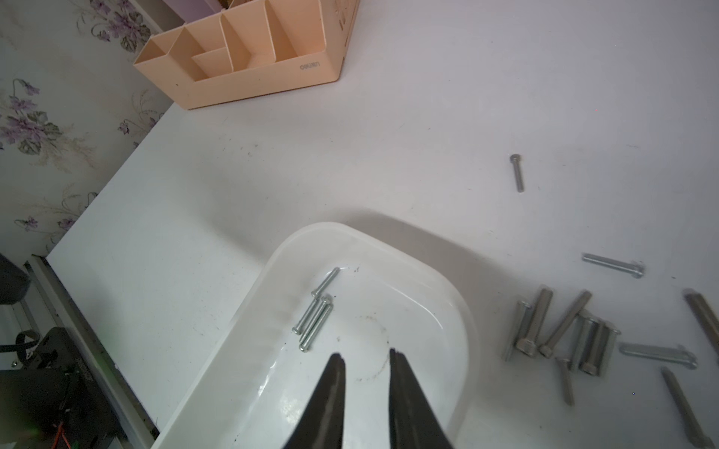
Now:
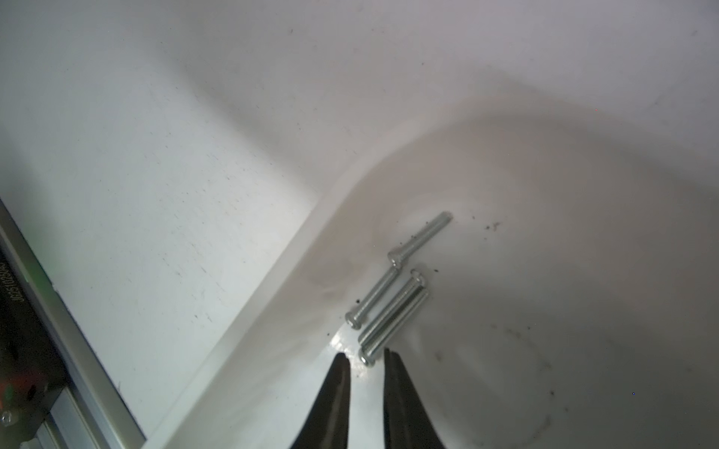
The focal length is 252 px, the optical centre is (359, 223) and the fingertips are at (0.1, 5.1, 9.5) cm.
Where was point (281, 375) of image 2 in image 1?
[258, 372]
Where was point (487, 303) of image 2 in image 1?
[357, 306]
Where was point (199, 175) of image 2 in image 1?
[216, 275]
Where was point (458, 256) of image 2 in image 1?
[343, 287]
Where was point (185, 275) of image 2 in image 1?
[206, 334]
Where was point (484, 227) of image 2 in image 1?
[353, 271]
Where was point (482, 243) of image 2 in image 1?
[353, 278]
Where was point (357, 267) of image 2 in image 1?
[295, 300]
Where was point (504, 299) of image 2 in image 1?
[364, 302]
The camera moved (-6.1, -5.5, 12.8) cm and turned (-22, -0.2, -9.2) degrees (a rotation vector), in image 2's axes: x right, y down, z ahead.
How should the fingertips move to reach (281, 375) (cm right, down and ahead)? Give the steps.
In image 1: (258, 372)
Lens distortion: small
Without the rotation = (258, 372) rotated by (22, 0.2, 9.2) degrees = (258, 246)
Disparity in y = 246 - 375 = -129 px
Pixels from centre = 246 - 223 = 23 px
Depth = (focal length × move down - pixels from centre × move ahead) / disparity = (252 × (-5.5) - 23 × 12.8) / (-129) = (-1386 - 294.4) / (-129) = -1680.4 / (-129) = 13.0 cm
Right of the camera ≈ -4.0 cm
Down from the camera ≈ 7.3 cm
From the fingertips = (right, down, depth) - fingertips = (-4.0, 7.3, 13.0) - (0.1, 5.1, 9.5) = (-4.1, 2.2, 3.5) cm
Between the fingers? no
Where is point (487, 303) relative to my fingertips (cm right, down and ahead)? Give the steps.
In image 1: (357, 306)
Lens distortion: small
Without the rotation = (357, 306) rotated by (22, 0.2, 9.2) degrees = (353, 206)
Disparity in x = 353 - 487 = -134 px
Pixels from centre = 353 - 359 = -6 px
Depth = (focal length × move right - pixels from centre × move ahead) / disparity = (252 × (-6.1) - (-6) × 12.8) / (-134) = (-1537.2 - (-76.8)) / (-134) = -1460.4 / (-134) = 10.9 cm
Right of the camera ≈ 5.6 cm
Down from the camera ≈ 3.2 cm
From the fingertips = (right, down, depth) - fingertips = (5.6, 3.2, 10.9) - (0.1, 5.1, 9.5) = (5.5, -1.9, 1.4) cm
Between the fingers? no
